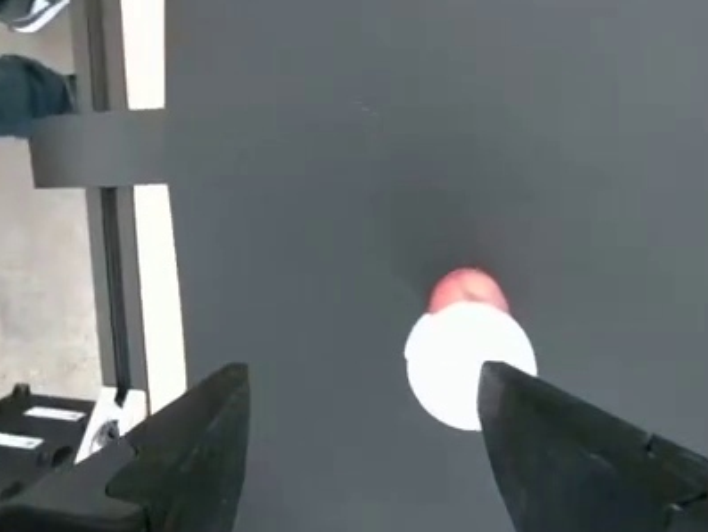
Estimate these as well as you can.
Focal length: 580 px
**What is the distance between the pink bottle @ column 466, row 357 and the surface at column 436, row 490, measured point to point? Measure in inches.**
around 3.7 in

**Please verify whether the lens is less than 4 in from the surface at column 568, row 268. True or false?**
false

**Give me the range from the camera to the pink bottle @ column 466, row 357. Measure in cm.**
around 12.5 cm

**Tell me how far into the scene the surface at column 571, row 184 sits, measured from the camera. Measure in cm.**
around 17.4 cm

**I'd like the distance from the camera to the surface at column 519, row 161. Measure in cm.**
around 17.5 cm

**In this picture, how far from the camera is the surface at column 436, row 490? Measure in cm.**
around 20.0 cm

